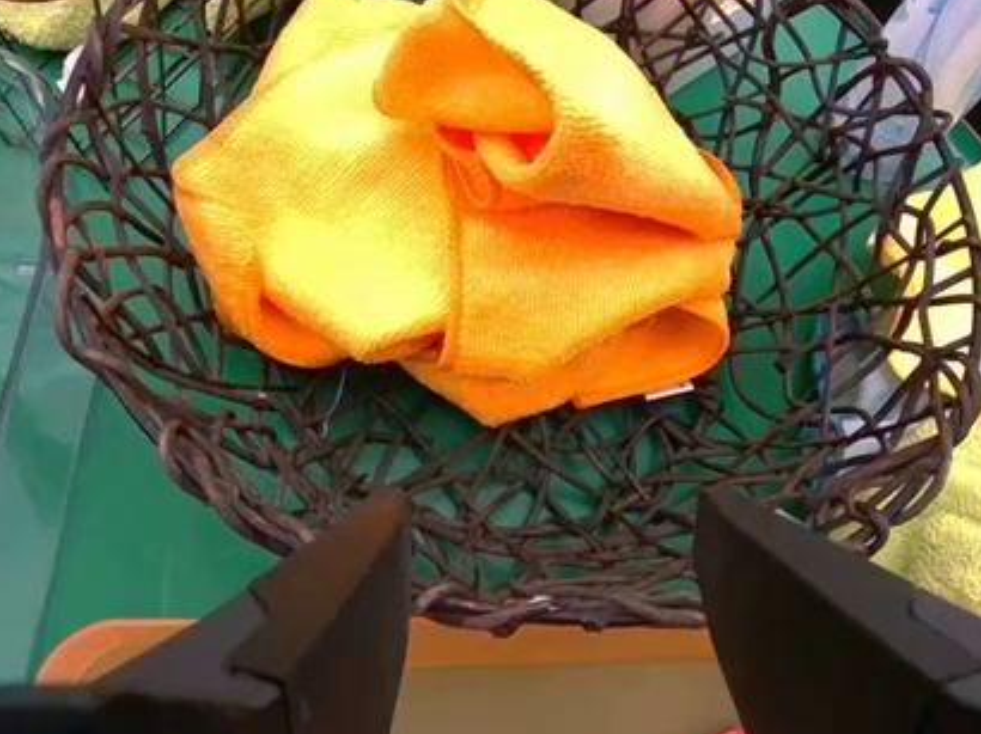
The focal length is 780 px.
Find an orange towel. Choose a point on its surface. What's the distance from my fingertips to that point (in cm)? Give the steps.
Where the fingertips would meet: at (561, 530), depth ≈ 10.9 cm
Orange towel: at (465, 216), depth ≈ 25.9 cm
Ahead = object depth − fingertip depth = 25.9 − 10.9 = 15.0 cm
Right of the fingertips ≈ -1.7 cm
Down from the fingertips ≈ -7.9 cm
Straight-line distance = √(ahead² + right² + down²) = √(15.0² + (-1.7)² + (-7.9)²) = 17.0 cm
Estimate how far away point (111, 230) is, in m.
0.279
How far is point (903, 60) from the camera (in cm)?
29.5
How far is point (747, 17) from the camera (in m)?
0.342
